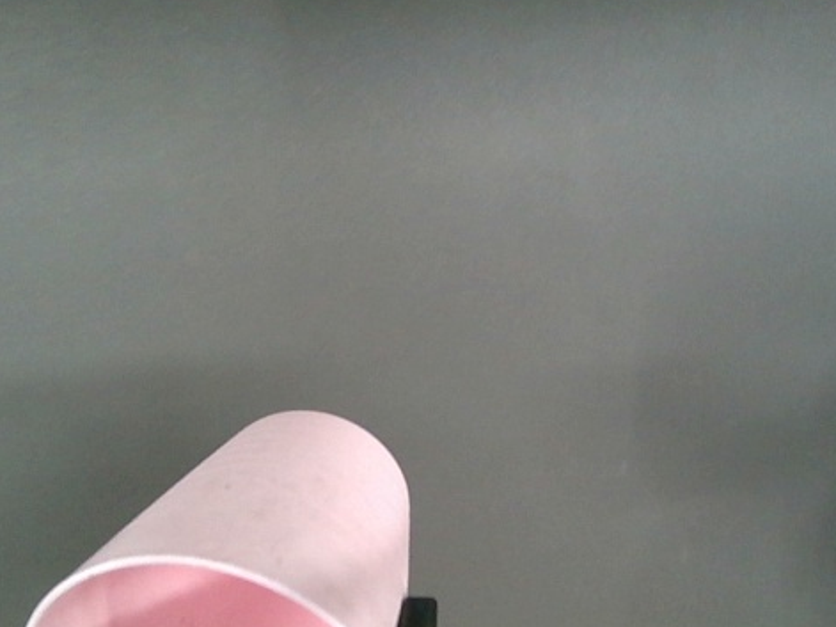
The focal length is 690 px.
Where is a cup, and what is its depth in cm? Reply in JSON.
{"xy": [263, 528], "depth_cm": 12.3}
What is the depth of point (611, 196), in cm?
41.3
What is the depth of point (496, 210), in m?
0.409
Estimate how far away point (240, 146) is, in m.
0.383
